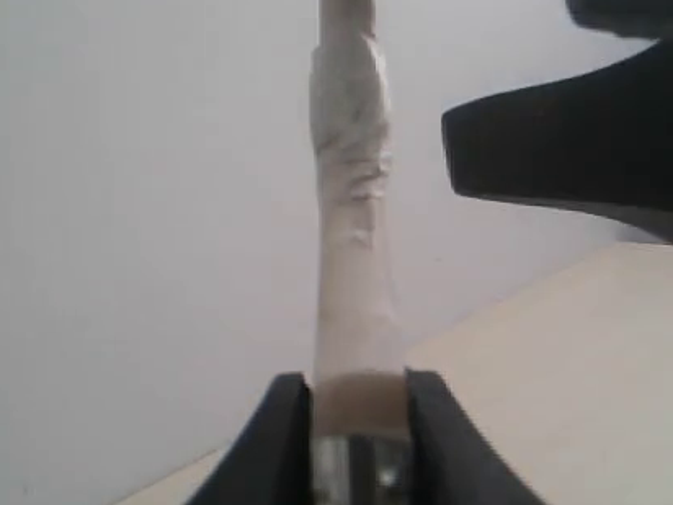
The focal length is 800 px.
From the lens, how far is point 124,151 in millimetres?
605

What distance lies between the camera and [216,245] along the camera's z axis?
2.176 feet

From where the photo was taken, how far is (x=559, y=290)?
0.918 metres

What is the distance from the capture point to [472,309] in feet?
2.835

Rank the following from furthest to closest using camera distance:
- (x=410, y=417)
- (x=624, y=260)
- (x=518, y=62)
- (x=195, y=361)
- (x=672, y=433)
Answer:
(x=624, y=260), (x=518, y=62), (x=195, y=361), (x=672, y=433), (x=410, y=417)

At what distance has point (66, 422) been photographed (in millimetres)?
610

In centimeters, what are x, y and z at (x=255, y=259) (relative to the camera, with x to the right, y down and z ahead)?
(-6.9, 0.5, 68.8)

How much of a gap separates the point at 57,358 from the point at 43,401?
32 mm

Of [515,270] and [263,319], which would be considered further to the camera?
[515,270]

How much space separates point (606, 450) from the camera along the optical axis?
58.0cm

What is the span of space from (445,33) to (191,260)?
0.344 meters

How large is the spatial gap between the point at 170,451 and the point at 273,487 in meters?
0.611

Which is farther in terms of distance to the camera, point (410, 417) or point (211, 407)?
point (211, 407)

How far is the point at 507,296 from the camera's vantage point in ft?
2.939

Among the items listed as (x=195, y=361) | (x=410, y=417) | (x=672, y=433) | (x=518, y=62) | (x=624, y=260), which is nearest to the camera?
(x=410, y=417)

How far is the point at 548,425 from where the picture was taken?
626 mm

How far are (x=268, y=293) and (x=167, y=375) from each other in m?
0.110

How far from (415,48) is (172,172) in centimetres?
27.9

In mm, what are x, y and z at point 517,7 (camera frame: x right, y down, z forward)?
(192, -260, 844)

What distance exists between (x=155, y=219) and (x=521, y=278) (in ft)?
1.477

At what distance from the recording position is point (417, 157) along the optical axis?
2.576 ft

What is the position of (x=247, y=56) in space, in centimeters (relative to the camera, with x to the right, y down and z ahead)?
(-7.3, -16.1, 65.6)

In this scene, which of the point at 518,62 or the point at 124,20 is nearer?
the point at 124,20
